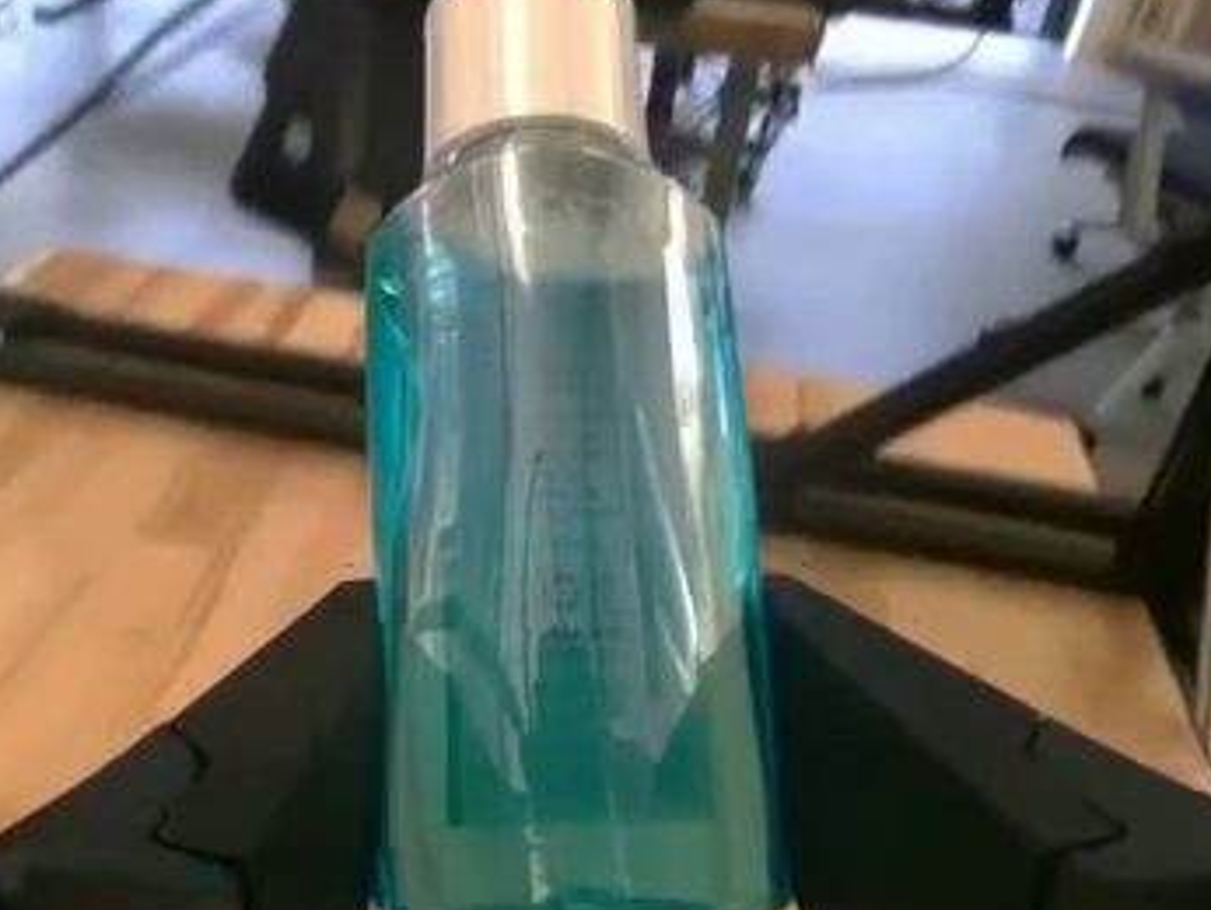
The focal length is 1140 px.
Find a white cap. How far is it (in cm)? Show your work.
Position in the image: (523, 43)
Opposite edges: (425, 54), (635, 54)
Size in the image = 635 - 425 = 210 px
Physical size ≈ 2.1 cm
Distance = focal length × physical size / size in the image = 1140 × 2.1 / 210 = 11.4 cm
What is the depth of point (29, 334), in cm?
74.9
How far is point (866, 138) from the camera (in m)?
3.697
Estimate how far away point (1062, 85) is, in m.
4.358
